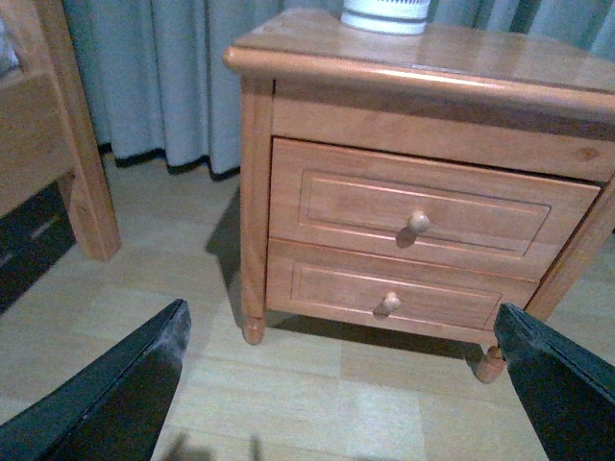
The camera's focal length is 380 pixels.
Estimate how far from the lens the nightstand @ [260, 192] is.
47.3 centimetres
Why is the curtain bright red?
It isn't; it's blue-grey.
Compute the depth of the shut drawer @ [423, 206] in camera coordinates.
45.7 centimetres
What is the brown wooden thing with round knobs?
It is a small wooden cabinet with drawers.
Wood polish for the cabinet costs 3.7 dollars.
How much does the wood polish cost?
3.7 dollars
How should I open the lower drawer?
Grip its round knob and pull straight out.
